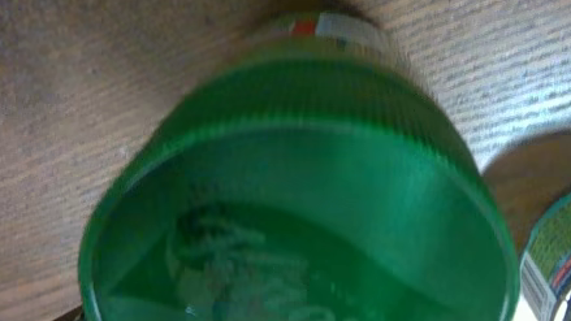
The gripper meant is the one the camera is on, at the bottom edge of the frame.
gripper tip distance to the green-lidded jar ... 3.9cm
